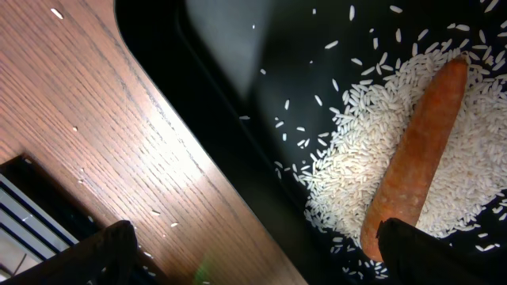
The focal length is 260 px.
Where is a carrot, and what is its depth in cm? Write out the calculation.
Position in the image: (402, 192)
Edge pixels: (372, 258), (464, 62)
Size in the image = sqrt((464 - 372)**2 + (258 - 62)**2) = 217 px
True size ~ 12.6 cm
Depth = focal length * true size / size in the image = 260 * 12.6 / 217 = 15.1 cm
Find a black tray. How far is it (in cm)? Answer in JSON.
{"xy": [201, 52], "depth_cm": 14.6}
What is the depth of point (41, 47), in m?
0.158
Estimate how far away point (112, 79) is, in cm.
16.2
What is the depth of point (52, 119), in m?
0.180
